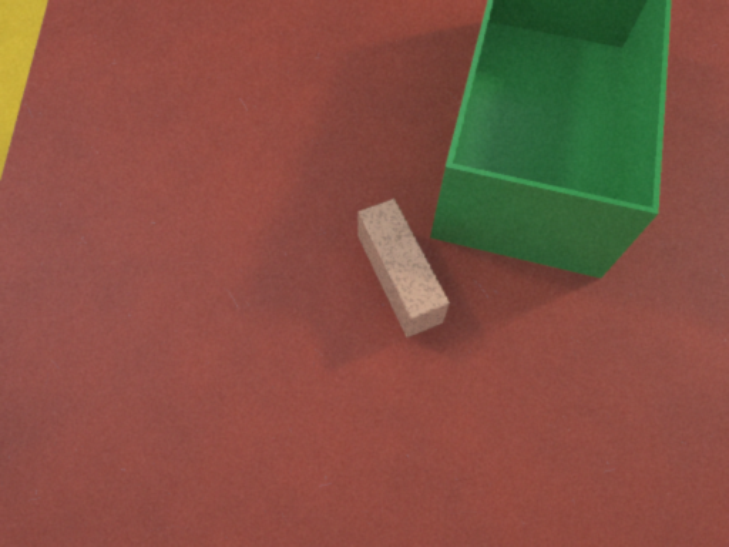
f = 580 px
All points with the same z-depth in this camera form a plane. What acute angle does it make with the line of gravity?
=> Roughly 65°.
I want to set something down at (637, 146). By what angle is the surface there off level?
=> Roughly 90°.
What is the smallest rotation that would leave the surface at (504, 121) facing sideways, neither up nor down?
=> Roughly 90°.
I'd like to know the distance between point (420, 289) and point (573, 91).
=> Roughly 0.221 m.
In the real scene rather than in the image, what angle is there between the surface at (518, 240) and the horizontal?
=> Roughly 90°.
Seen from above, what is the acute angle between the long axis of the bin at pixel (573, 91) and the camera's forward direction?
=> Roughly 14°.
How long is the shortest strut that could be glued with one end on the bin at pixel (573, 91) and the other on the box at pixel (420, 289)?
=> Roughly 0.019 m.
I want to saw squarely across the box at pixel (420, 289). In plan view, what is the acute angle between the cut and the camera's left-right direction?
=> Roughly 24°.
